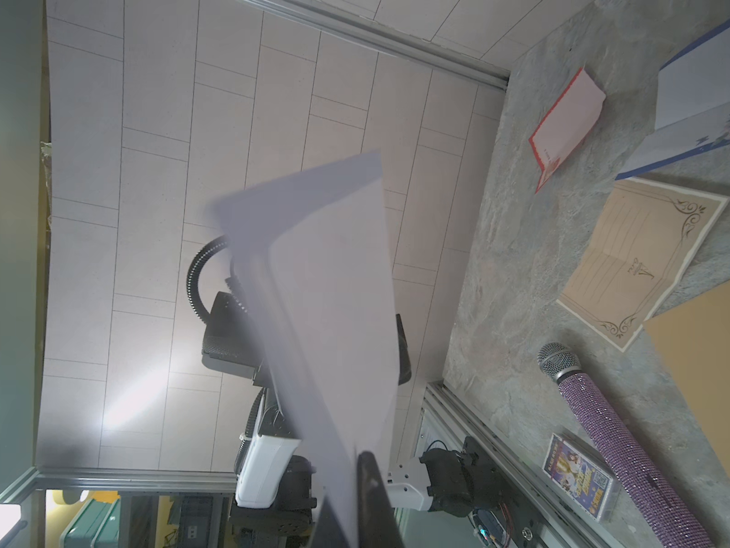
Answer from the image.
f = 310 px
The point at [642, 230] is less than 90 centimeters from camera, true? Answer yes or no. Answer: Yes.
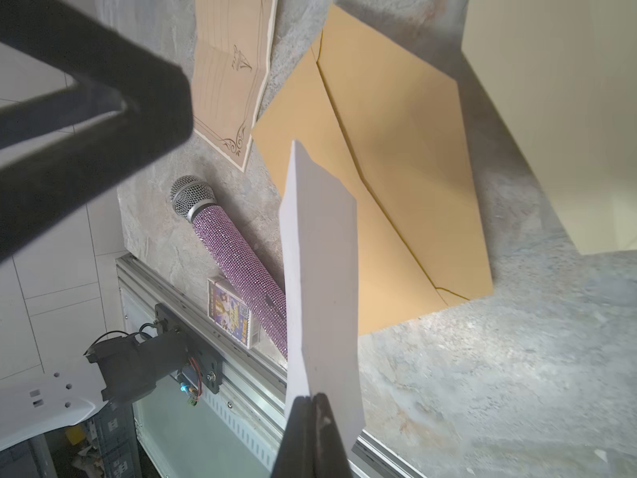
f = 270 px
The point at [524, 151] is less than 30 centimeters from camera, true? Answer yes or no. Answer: Yes.
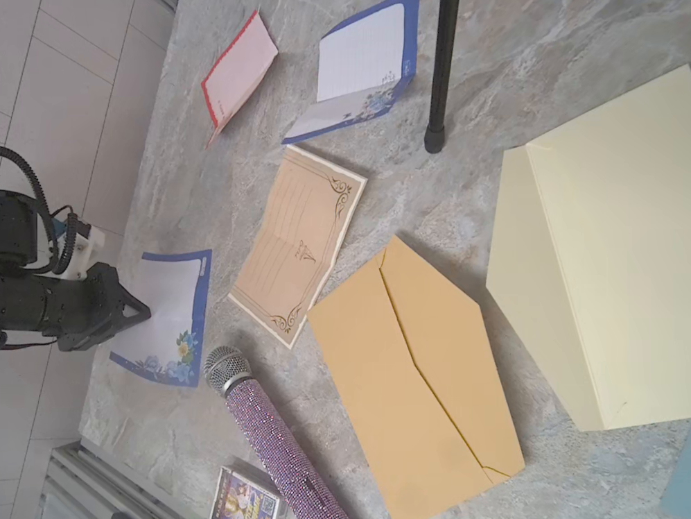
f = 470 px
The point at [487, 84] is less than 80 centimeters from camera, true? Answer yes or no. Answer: Yes.
